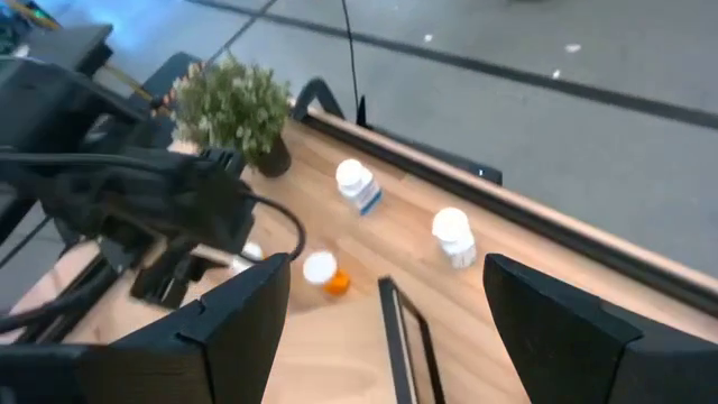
the white bottle at (360, 190) width estimate ... 2.0 inches.
the white cap at (320, 263) span across ... 1.7 inches.
the white bottle at (360, 190) camera range ... 20.4 inches.
